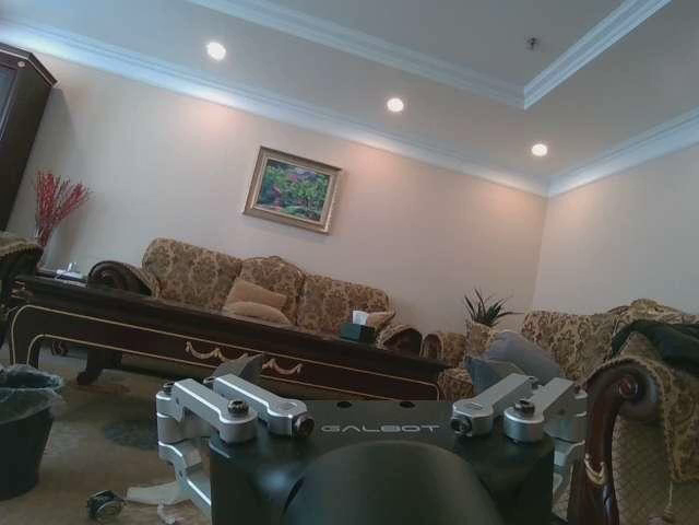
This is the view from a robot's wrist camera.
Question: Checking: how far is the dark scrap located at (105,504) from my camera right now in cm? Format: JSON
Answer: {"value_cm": 98}

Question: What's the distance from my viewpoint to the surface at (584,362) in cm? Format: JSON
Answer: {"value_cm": 233}

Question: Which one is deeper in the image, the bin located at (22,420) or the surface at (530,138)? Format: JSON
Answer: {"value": "surface at (530,138)"}

